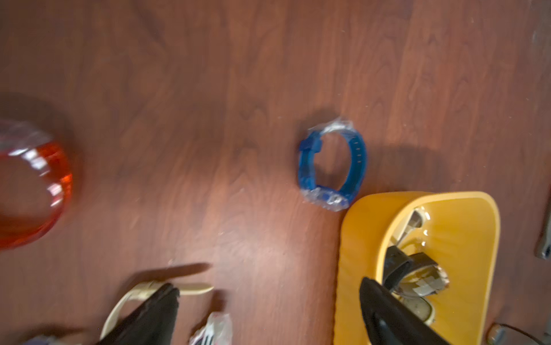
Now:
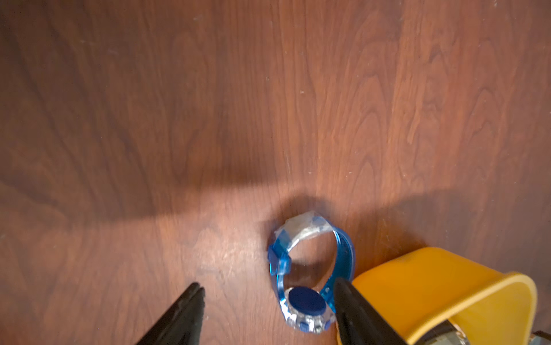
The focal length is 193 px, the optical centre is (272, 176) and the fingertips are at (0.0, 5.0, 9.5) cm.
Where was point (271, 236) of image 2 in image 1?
[304, 134]
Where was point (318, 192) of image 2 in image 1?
[342, 113]
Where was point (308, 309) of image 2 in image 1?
[329, 189]
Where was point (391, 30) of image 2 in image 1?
[405, 11]
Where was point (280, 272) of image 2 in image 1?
[313, 149]
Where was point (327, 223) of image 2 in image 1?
[351, 124]
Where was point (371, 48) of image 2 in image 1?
[391, 18]
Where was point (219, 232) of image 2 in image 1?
[268, 115]
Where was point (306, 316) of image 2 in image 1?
[327, 191]
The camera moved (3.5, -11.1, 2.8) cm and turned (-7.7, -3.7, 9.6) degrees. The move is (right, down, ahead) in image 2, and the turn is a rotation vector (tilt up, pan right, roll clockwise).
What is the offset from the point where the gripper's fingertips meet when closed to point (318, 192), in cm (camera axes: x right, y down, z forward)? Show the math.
Match in image 1: (342, 113)
Lens distortion: small
Corrected for the turn = (342, 113) rotated by (7.7, 3.7, -9.6) degrees = (346, 68)
Shift in y = 68 - 192 = -124 px
Pixels from centre = 68 - 176 = -108 px
Depth = (focal length · move down - pixels from centre · move ahead) / shift = (193 · (-11.1) - (-108) · 2.8) / (-124) = (-2142.3 - (-302.4)) / (-124) = -1839.9 / (-124) = 14.8 cm
Right of the camera = (x - centre x) · depth / focal length = (318 - 272) · 14.8 / 193 = 3.5 cm
Down from the camera = (y - centre y) · depth / focal length = (192 - 176) · 14.8 / 193 = 1.2 cm
From the fingertips = (right, down, depth) - fingertips = (3.5, 1.2, 14.8) - (0.0, 5.0, 9.5) = (3.5, -3.8, 5.3) cm
Between the fingers? no
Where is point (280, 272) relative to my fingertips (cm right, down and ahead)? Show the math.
Match in image 1: (313, 149)
Lens distortion: small
Corrected for the turn = (313, 149) rotated by (7.7, 3.7, -9.6) degrees = (320, 113)
Shift in y = 113 - 272 = -159 px
Pixels from centre = 113 - 176 = -63 px
Depth = (focal length · move down - pixels from centre · move ahead) / shift = (193 · (-11.1) - (-63) · 2.8) / (-159) = (-2142.3 - (-176.4)) / (-159) = -1965.9 / (-159) = 12.4 cm
Right of the camera ≈ 0.6 cm
Down from the camera ≈ 5.7 cm
From the fingertips = (right, down, depth) - fingertips = (0.6, 5.7, 12.4) - (0.0, 5.0, 9.5) = (0.6, 0.7, 2.9) cm
Between the fingers? no
